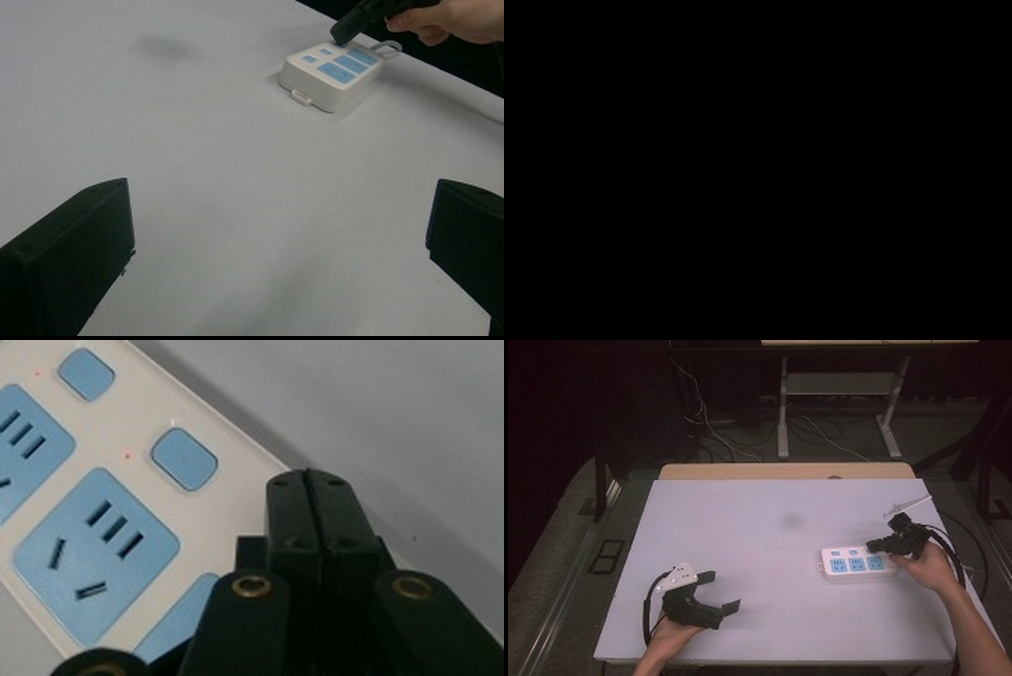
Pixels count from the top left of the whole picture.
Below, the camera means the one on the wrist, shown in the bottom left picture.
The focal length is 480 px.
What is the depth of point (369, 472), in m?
0.144
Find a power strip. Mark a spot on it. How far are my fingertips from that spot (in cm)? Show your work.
Where the fingertips would meet: at (292, 501), depth: about 11.2 cm
Power strip: at (42, 483), depth: about 12.8 cm
Forward = object depth - fingertip depth = 12.8 - 11.2 = 1.6 cm
Right of the fingertips: about -6.6 cm
Down from the fingertips: about -0.4 cm
Total distance = sqrt(forward^2 + right^2 + down^2) = sqrt(1.6^2 + (-6.6)^2 + (-0.4)^2) = 6.8 cm
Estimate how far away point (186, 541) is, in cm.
11.6
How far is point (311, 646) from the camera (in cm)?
7.7
